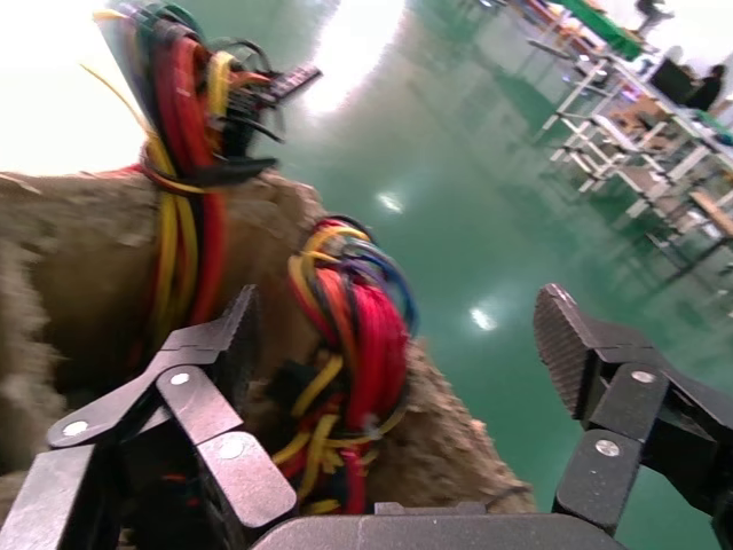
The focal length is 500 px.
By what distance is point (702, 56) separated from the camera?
22.870 feet

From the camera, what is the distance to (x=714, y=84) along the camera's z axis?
20.523 feet

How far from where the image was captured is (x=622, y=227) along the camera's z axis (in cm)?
370.2

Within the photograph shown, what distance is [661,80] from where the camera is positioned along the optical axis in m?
3.633
